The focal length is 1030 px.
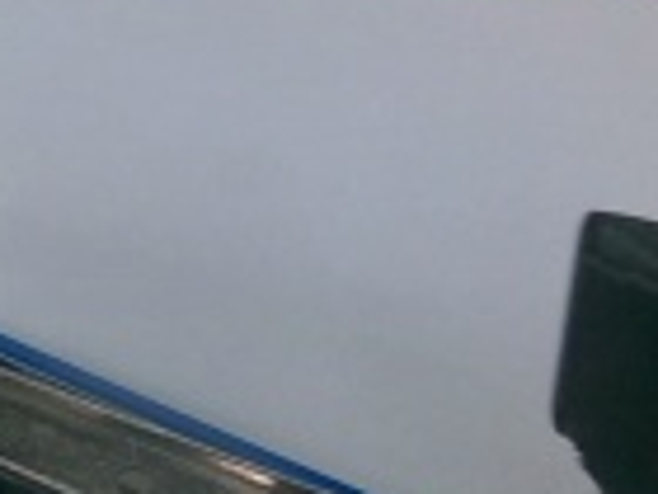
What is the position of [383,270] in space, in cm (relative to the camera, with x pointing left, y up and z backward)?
(-0.9, -0.4, -20.0)

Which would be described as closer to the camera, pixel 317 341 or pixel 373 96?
pixel 317 341

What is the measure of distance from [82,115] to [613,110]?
0.116 metres

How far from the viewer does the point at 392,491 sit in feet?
0.549

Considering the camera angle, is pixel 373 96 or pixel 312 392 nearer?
pixel 312 392

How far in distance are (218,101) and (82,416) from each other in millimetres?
118

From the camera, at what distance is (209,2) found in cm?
25.9

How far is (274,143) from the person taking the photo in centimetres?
22.2

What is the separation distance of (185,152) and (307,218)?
0.031 meters

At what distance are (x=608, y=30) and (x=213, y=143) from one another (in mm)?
105

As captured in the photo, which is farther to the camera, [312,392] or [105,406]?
[312,392]

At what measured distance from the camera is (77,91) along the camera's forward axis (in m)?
0.227

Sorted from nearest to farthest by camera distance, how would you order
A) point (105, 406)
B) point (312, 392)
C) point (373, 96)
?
1. point (105, 406)
2. point (312, 392)
3. point (373, 96)

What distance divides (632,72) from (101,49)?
0.122 m

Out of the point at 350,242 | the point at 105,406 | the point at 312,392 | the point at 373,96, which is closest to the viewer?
the point at 105,406

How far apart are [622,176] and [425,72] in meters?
0.048

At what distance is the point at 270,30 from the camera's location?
0.252 meters

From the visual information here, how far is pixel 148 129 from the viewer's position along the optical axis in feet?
0.724

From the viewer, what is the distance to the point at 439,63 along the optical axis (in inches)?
9.83

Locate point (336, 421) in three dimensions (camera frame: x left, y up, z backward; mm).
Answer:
(0, -29, -175)

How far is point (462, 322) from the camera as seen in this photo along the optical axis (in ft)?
0.636

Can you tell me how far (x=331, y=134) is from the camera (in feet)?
0.744

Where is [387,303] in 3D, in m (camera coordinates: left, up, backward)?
(-0.010, -0.010, -0.195)
